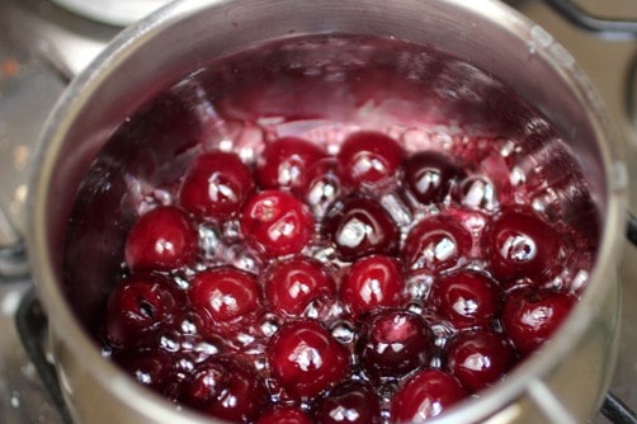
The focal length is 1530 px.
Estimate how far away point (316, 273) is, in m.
0.429
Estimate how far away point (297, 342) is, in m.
0.406
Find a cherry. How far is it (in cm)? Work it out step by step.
Position in the image: (225, 390)
Endpoints: (184, 381), (265, 400)
Size in the image = sqrt((265 - 184)^2 + (400 - 381)^2) = 83 px
Physical size ≈ 2.2 cm
Distance from the camera = focal length * physical size / size in the image = 1530 * 2.2 / 83 = 40.6 cm
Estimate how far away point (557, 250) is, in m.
0.430
